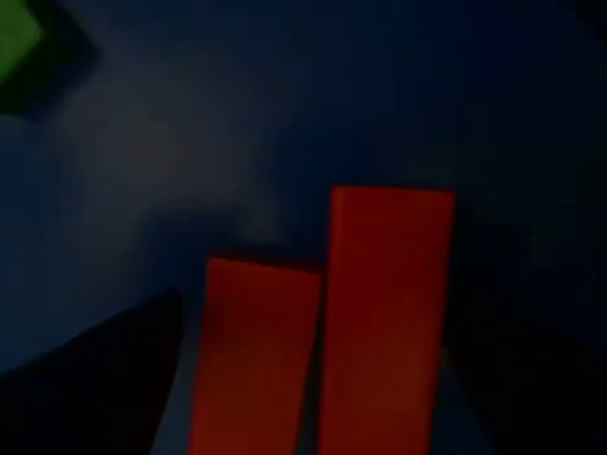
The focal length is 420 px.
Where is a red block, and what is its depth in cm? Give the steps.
Location: (391, 223)
Opposite edges: (325, 322), (440, 329)
Size in the image = sqrt((440 - 325)^2 + (329 - 322)^2) = 115 px
Physical size: about 2.9 cm
Distance from the camera = focal length * physical size / size in the image = 420 * 2.9 / 115 = 10.6 cm
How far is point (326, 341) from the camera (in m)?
0.11
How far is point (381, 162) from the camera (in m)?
0.11
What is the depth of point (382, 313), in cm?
10.5
